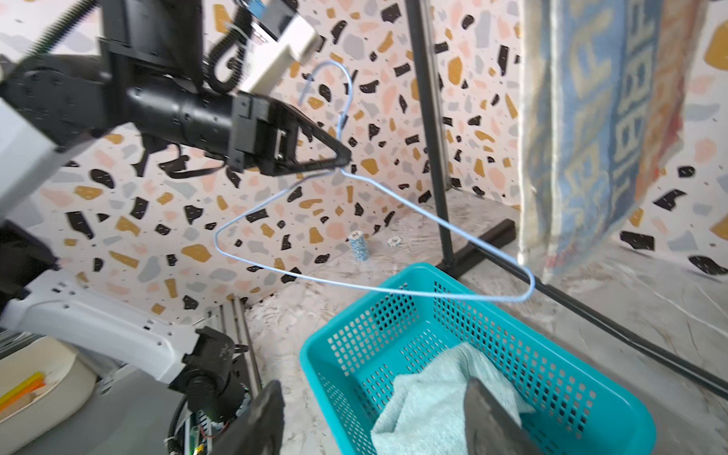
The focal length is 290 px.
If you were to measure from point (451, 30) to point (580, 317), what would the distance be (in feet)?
2.224

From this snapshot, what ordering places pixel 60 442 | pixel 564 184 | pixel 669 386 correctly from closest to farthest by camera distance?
1. pixel 564 184
2. pixel 669 386
3. pixel 60 442

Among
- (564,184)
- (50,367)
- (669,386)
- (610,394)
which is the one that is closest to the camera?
(564,184)

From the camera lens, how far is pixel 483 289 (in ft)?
1.867

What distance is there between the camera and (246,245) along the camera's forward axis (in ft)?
2.489

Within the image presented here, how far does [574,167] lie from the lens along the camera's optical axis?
191mm

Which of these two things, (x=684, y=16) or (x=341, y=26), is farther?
(x=341, y=26)

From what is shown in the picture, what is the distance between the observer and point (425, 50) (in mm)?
417

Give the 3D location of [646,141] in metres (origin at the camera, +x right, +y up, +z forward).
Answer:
(0.240, 0.068, 0.235)

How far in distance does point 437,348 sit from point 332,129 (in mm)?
565

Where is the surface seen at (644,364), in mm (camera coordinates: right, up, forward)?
(392, -179, 382)

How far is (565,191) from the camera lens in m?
0.196

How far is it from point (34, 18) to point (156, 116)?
0.460m

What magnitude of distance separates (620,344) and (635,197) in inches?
10.76

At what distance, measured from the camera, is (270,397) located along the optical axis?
8.5 centimetres

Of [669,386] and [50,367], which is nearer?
[669,386]

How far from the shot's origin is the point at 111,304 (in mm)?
385

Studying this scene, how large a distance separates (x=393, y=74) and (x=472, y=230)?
457mm

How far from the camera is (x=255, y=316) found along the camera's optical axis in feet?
2.294

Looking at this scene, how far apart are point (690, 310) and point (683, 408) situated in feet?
0.555

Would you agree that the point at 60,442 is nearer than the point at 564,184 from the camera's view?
No

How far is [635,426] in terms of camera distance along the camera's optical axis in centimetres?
25.8

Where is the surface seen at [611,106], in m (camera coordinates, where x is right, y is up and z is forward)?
(0.167, 0.076, 0.187)
